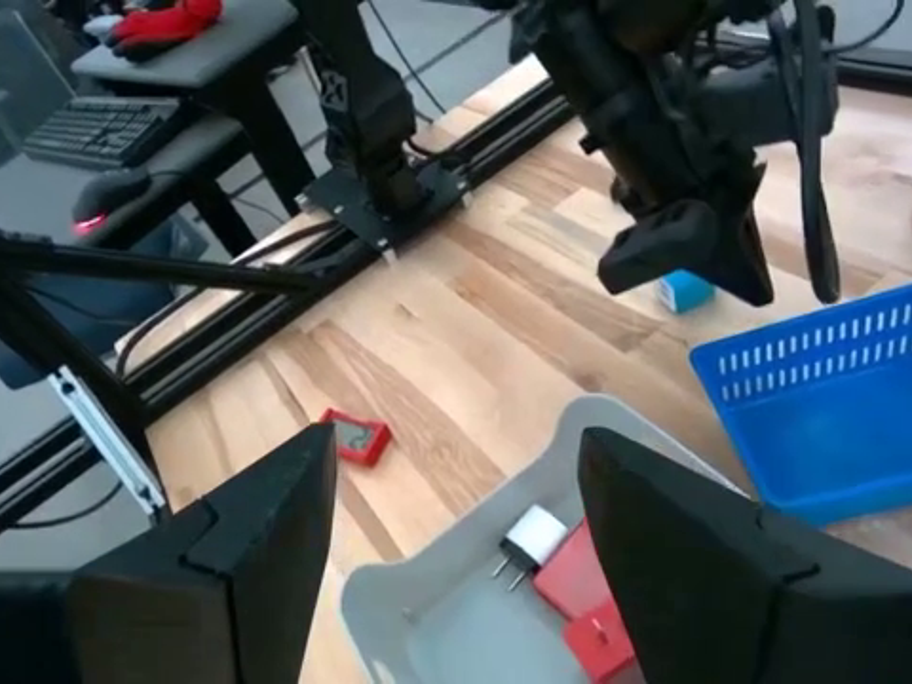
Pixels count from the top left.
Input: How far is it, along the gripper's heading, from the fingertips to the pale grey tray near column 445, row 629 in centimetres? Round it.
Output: 20 cm.
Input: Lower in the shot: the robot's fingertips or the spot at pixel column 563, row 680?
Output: The spot at pixel column 563, row 680.
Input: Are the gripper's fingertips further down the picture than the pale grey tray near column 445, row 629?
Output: No.
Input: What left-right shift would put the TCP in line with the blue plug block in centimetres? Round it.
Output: 20 cm to the right.
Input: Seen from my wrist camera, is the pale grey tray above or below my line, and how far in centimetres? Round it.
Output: 24 cm down.
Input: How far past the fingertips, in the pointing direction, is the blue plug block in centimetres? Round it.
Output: 35 cm.
